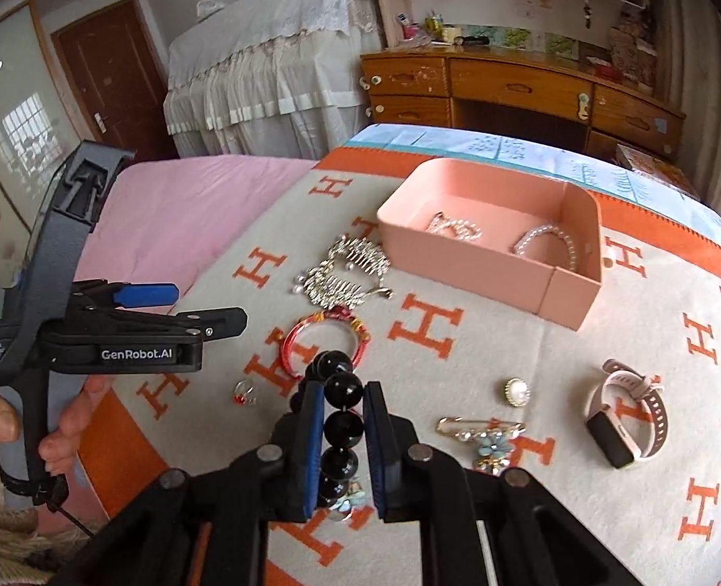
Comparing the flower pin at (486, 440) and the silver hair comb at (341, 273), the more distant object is the silver hair comb.
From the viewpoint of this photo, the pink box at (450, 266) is 23 cm away.
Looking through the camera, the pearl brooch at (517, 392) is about 17 cm away.
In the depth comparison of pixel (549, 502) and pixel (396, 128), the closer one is pixel (549, 502).
